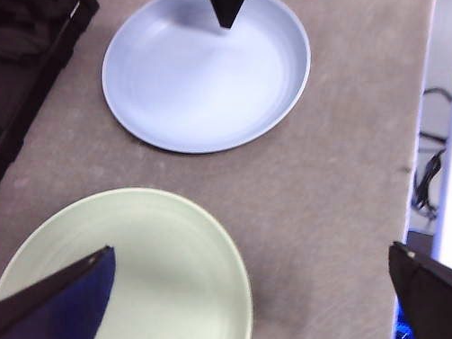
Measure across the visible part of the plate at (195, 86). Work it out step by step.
Real span ≈ 20.1 cm
Edge pixels: (102, 68), (308, 68)
Span in the image = 308 − 102 = 206 px
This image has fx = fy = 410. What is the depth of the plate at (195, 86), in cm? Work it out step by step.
Depth = focal length × real span / span in the image = 410 × 20.1 / 206 = 40.0 cm
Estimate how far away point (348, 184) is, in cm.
35.2
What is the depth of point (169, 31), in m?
0.438
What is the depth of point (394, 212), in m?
0.338
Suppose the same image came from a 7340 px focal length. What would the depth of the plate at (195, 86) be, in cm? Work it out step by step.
Depth = focal length × real span / span in the image = 7340 × 20.1 / 206 = 716.2 cm
